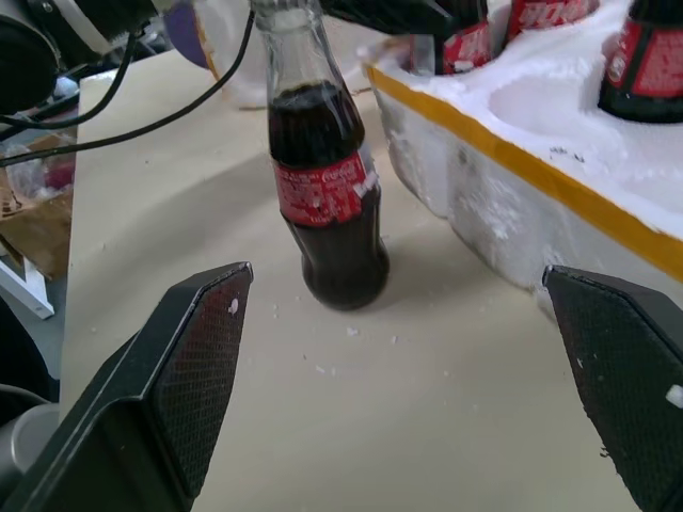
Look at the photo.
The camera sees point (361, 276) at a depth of 25.7cm.
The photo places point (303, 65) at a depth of 18.2cm.
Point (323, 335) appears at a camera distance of 26.7cm.
